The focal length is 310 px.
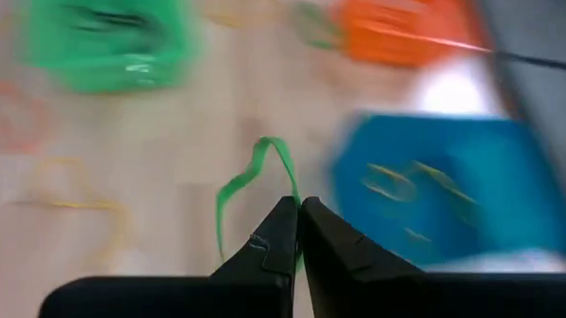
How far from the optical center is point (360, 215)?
285 mm

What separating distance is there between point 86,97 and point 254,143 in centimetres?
14.8

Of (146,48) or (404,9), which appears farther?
(404,9)

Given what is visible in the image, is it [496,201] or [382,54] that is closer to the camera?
[496,201]

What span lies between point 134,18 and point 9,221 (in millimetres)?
206

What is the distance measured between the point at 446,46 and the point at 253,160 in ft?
0.812

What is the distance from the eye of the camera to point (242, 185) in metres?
0.267

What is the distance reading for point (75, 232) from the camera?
217 mm

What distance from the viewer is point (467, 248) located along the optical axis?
0.304 metres

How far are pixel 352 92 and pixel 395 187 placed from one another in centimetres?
11.3

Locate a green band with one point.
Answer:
(247, 181)

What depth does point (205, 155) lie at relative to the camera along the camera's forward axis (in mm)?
268

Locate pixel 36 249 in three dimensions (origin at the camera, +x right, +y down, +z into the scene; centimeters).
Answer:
(-17.1, 6.3, 20.7)

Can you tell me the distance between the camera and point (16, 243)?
205mm

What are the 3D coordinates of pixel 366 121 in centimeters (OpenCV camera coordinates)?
(6.9, -3.2, 26.0)

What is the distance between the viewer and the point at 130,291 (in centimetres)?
3.3

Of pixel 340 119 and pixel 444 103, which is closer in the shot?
pixel 340 119

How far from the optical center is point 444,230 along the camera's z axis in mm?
307
